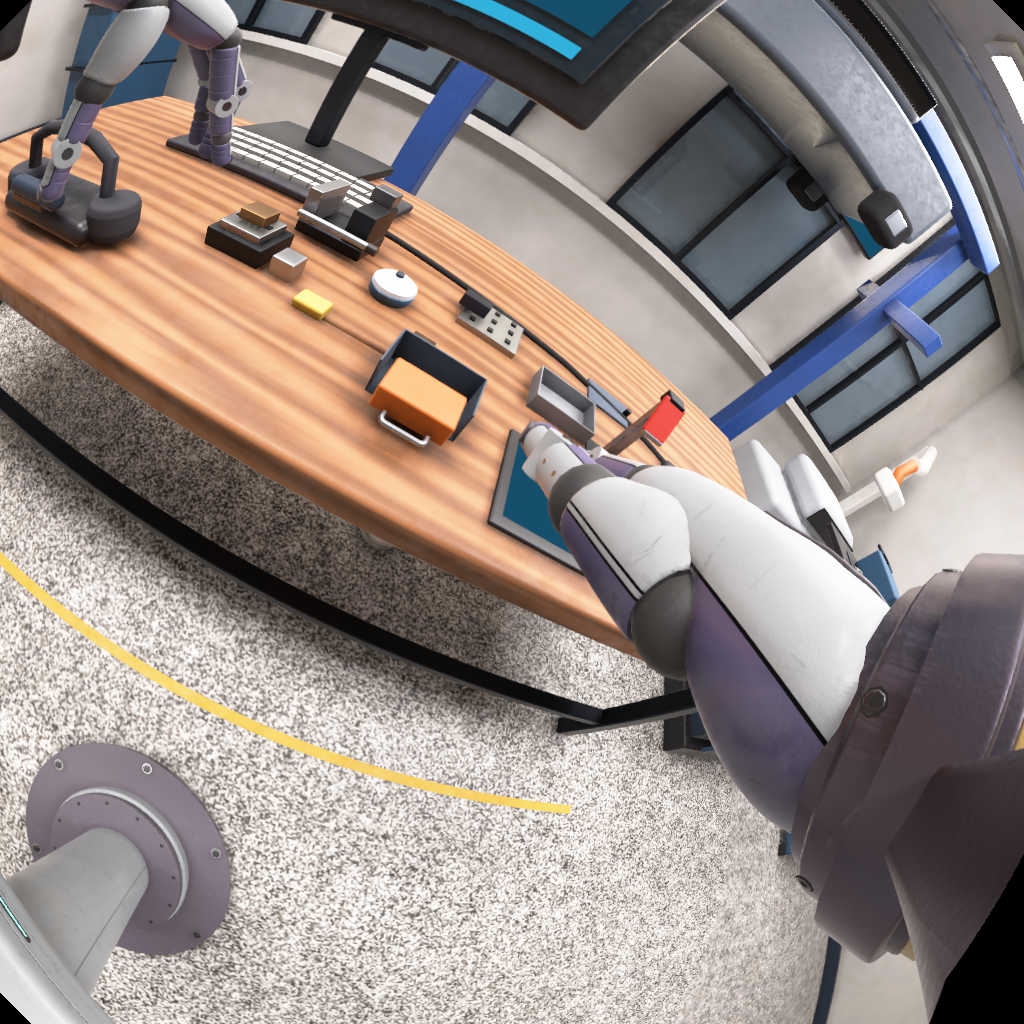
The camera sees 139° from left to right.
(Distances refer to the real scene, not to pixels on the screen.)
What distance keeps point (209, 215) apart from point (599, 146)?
2.697 meters

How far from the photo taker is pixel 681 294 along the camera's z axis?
276.2 cm

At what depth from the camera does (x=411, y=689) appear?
112.3 cm

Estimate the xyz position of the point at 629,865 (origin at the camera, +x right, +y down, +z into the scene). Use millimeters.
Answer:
(444, 1336, 1165)

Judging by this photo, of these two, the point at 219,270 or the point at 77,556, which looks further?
the point at 77,556

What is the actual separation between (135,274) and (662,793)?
2.188m

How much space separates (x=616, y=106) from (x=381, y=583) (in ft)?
10.126

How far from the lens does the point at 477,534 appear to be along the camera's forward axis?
0.513 m

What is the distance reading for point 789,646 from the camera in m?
0.049

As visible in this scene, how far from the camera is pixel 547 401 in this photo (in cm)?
69.7

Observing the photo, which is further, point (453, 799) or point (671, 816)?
point (671, 816)

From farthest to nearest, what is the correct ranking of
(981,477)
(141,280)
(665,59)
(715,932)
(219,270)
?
(981,477) > (665,59) > (715,932) > (219,270) > (141,280)

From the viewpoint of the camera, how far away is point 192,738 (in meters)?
0.706

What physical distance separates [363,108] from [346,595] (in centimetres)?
325.3

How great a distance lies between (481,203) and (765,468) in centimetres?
268.2

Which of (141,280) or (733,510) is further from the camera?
(141,280)

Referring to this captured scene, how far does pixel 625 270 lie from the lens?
8.905 ft

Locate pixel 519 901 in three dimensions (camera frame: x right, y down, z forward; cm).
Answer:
(2.3, 119.5, 91.0)

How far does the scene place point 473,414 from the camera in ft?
1.727

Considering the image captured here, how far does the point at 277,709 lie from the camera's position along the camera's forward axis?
0.877m

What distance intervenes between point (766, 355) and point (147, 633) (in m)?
4.107

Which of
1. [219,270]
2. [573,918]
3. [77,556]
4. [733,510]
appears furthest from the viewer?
[573,918]

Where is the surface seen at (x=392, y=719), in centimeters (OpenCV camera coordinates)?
(-33.1, 57.4, 104.4)
